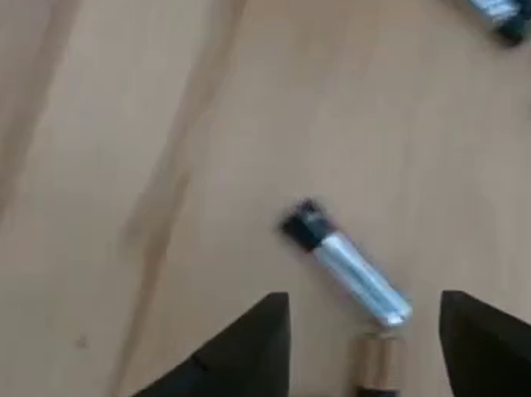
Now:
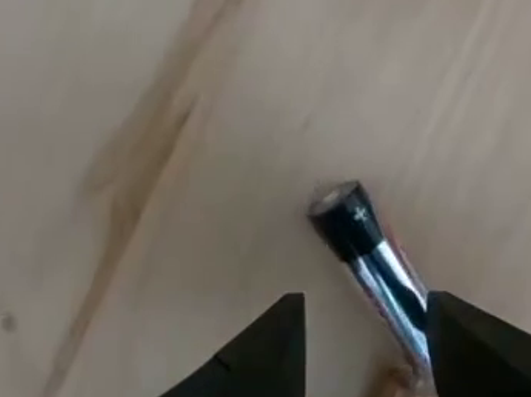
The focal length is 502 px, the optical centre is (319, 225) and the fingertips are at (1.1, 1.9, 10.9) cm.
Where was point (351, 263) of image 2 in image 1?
[313, 253]
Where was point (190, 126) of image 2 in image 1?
[192, 183]
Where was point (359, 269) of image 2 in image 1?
[318, 256]
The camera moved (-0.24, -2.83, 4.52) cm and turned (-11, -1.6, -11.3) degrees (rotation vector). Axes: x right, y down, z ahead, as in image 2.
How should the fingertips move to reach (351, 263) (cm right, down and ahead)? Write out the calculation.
Match in image 1: (313, 253)
Lens distortion: small
Without the rotation = (313, 253) rotated by (11, 1.6, 11.3) degrees = (331, 156)
Shift in y = 156 − 263 = -107 px
Pixels from centre = 156 − 225 = -69 px
Depth = (focal length × move down − pixels from centre × move ahead) ÷ shift = (502 × (-2.83) − (-69) × 4.52) ÷ (-107) = (-1420.66 − (-311.88)) ÷ (-107) = -1108.78 ÷ (-107) = 10.4 cm
Right of the camera = (x − centre x) × depth ÷ focal length = (351 − 319) × 10.4 ÷ 502 = 0.7 cm
Down from the camera = (y − centre y) × depth ÷ focal length = (263 − 225) × 10.4 ÷ 502 = 0.8 cm
Offset = (right, down, depth) − fingertips = (0.7, 0.8, 10.4) − (1.1, 1.9, 10.9) = (-0.4, -1.1, -0.5) cm
Would closing now pinch that exact spot? maybe
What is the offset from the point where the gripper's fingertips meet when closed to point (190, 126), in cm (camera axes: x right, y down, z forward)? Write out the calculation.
Match in image 1: (192, 183)
Lens distortion: small
Without the rotation = (192, 183) rotated by (11, 1.6, 11.3) degrees = (223, 60)
Shift in y = 60 − 126 = -66 px
Pixels from centre = 60 − 225 = -165 px
Depth = (focal length × move down − pixels from centre × move ahead) ÷ shift = (502 × (-2.83) − (-165) × 4.52) ÷ (-66) = (-1420.66 − (-745.8)) ÷ (-66) = -674.86 ÷ (-66) = 10.2 cm
Right of the camera = (x − centre x) × depth ÷ focal length = (190 − 319) × 10.2 ÷ 502 = -2.6 cm
Down from the camera = (y − centre y) × depth ÷ focal length = (126 − 225) × 10.2 ÷ 502 = -2.0 cm
Offset = (right, down, depth) − fingertips = (-2.6, -2.0, 10.2) − (1.1, 1.9, 10.9) = (-3.7, -3.9, -0.7) cm
Would closing now pinch that exact spot? no
